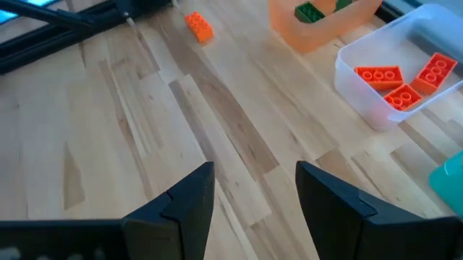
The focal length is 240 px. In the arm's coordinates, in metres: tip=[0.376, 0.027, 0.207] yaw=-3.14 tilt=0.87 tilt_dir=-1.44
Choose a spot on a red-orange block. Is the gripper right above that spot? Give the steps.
Red-orange block: pixel (427, 83)
Going straight down, the gripper lands at: (269, 226)
Offset right in the picture: about 0.240 m
Offset up in the picture: about 0.189 m
Picture right, in the arm's axes = (cos(yaw), sin(yaw)) = (cos(-3.14), sin(-3.14)) = (-1.000, -0.002)
Picture up, in the arm's axes = (-sin(yaw), cos(yaw)) = (0.002, -1.000)
Move = offset right * picture right + offset up * picture up = 0.240 * (-1.000, -0.002) + 0.189 * (0.002, -1.000) = (-0.240, -0.189) m
New position = tip + move = (0.376, 0.027) + (-0.240, -0.189) = (0.136, -0.162) m
Distance to move = sqrt((-0.240)^2 + (-0.189)^2) = 0.305 m
Lined up (within 0.02 m)? 0.305 >= 0.02, so no
